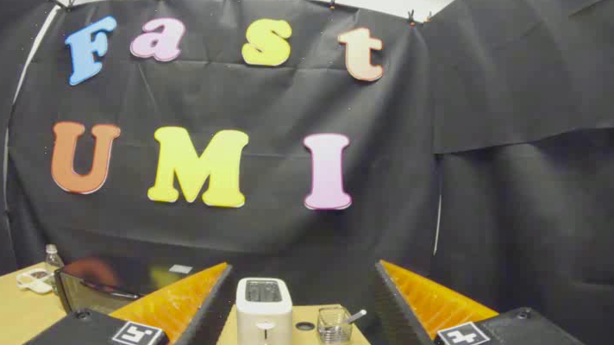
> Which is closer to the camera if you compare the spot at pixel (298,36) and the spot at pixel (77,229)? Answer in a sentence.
The spot at pixel (77,229) is closer to the camera.
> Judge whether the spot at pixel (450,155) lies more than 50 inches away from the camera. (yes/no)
no
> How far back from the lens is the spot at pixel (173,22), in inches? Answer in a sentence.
The camera is 36.0 inches from the spot at pixel (173,22).
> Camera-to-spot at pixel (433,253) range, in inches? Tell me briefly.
Approximately 39.2 inches.
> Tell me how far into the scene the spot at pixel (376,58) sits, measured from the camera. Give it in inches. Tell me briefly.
42.3 inches.
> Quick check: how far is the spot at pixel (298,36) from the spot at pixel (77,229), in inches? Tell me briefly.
Just about 49.9 inches.
